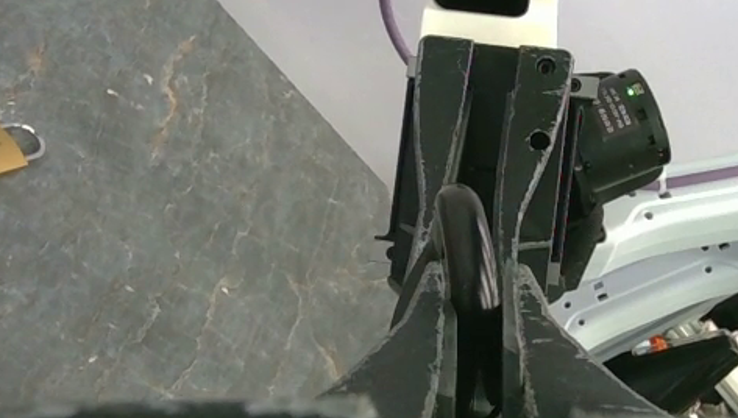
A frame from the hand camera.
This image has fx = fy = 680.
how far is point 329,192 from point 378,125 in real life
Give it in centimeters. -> 13.9
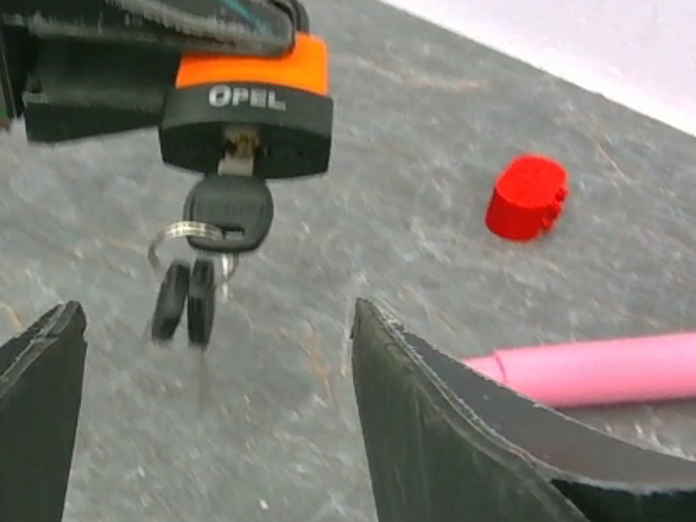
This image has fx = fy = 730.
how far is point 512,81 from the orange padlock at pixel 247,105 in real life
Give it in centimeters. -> 54.6
